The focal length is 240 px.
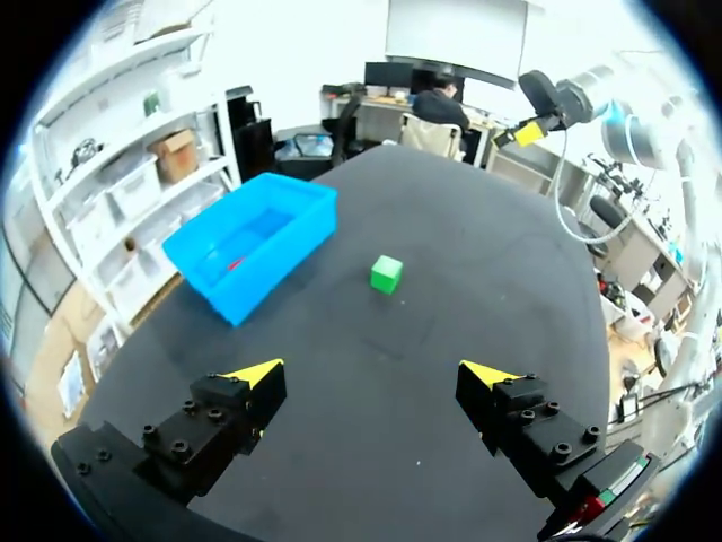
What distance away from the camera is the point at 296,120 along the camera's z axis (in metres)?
1.94

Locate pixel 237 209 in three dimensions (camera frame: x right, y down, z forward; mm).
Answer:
(-227, -114, 348)

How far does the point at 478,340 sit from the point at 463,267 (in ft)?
0.40

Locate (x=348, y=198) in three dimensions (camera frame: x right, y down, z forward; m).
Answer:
(-0.046, -0.156, 0.456)

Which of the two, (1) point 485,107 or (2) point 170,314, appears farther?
(1) point 485,107

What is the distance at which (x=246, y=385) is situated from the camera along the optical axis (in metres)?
0.07

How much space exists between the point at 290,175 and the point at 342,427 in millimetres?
1188

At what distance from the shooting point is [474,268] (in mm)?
341

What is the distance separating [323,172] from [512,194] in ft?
3.03

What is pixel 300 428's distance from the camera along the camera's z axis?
18.2 cm

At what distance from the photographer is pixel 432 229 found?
1.311 feet

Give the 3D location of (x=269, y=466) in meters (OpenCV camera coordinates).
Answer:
(-0.093, 0.173, 0.150)

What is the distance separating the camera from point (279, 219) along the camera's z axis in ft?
1.28

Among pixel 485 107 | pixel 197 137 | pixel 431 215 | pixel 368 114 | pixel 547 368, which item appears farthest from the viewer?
pixel 368 114

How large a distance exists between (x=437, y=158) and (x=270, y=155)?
4.518 feet

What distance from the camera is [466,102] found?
2059mm

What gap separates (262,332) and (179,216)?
4.256 ft

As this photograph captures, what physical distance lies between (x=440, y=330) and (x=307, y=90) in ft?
8.54

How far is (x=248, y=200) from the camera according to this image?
362 mm

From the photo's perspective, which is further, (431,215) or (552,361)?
(431,215)

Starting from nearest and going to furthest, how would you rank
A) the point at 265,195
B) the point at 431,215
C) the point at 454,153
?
1. the point at 265,195
2. the point at 431,215
3. the point at 454,153

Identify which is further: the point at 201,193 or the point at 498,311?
the point at 201,193

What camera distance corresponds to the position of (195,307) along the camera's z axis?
26.0 cm
